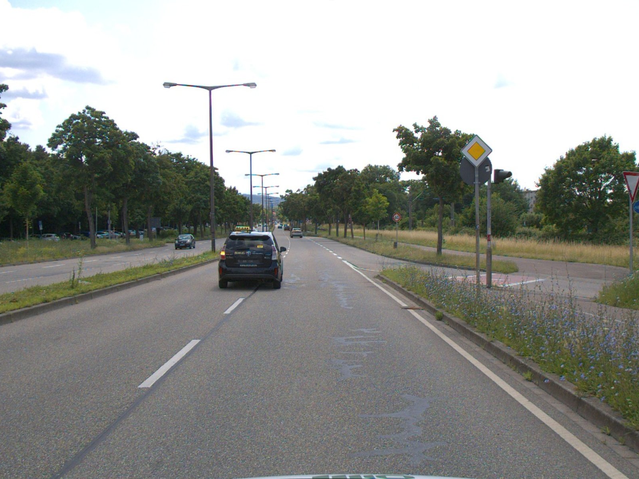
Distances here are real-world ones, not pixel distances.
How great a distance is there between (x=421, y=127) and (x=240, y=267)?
86.1ft

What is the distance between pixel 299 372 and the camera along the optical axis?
7325mm

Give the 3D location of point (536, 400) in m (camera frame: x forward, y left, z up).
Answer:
(6.17, -2.08, -1.47)

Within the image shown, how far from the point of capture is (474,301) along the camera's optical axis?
1041 cm

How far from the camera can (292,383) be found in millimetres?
6768

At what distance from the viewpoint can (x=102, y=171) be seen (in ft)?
193

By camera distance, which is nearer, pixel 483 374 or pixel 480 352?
pixel 483 374

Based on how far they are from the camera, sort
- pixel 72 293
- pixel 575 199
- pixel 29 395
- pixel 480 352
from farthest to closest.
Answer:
pixel 575 199 > pixel 72 293 > pixel 480 352 > pixel 29 395

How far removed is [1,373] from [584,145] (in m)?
71.0

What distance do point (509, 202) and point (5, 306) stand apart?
7084cm

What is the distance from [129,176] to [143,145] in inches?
138

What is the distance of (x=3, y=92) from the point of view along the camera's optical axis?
3330 centimetres

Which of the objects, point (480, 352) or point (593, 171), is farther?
point (593, 171)

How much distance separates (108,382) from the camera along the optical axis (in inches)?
268

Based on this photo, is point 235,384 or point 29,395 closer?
point 29,395

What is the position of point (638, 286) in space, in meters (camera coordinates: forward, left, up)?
(13.72, -6.82, -0.96)

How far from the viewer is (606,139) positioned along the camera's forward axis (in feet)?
224

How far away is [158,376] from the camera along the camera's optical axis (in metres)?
7.11

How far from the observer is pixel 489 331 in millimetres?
9184

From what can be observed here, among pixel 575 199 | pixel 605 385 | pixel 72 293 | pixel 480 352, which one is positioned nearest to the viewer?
pixel 605 385

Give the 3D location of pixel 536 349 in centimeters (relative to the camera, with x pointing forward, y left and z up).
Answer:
(748, -252, -122)

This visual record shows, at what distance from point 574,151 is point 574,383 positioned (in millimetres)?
67246

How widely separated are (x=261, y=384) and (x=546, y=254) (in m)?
36.1
